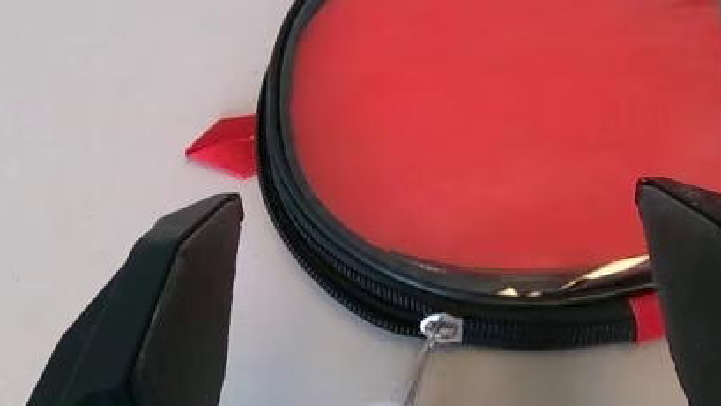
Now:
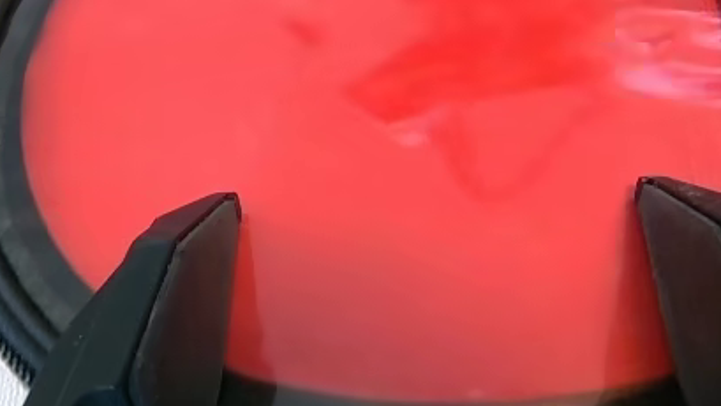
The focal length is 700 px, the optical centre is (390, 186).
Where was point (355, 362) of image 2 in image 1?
[568, 271]
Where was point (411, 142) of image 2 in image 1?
[574, 148]
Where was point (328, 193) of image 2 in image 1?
[531, 183]
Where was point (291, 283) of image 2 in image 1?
[522, 234]
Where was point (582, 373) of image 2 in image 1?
hidden
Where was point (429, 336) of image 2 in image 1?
[607, 253]
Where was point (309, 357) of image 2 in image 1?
[541, 271]
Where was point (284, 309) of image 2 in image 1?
[521, 248]
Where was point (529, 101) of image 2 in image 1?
[642, 115]
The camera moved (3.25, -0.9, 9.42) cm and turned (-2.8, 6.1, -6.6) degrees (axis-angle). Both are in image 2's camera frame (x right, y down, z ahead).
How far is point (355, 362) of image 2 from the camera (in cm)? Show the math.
In image 1: (568, 271)
Lens distortion: small
Without the rotation = (568, 271) rotated by (2.8, -6.1, 6.6) degrees = (481, 250)
Parallax in x = 481 - 355 = 126 px
Pixels from centre = 481 - 390 = 91 px
Depth = (focal length · move right - pixels from centre · move ahead) / parallax = (700 · 3.25 - 91 · 9.42) / 126 = (2275 - 857.22) / 126 = 1417.78 / 126 = 11.3 cm
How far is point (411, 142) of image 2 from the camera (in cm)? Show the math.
In image 1: (574, 148)
Lens distortion: small
Without the rotation = (574, 148) rotated by (2.8, -6.1, 6.6) degrees = (502, 132)
Parallax in x = 502 - 411 = 91 px
Pixels from centre = 502 - 390 = 112 px
Depth = (focal length · move right - pixels from centre · move ahead) / parallax = (700 · 3.25 - 112 · 9.42) / 91 = (2275 - 1055.04) / 91 = 1219.96 / 91 = 13.4 cm
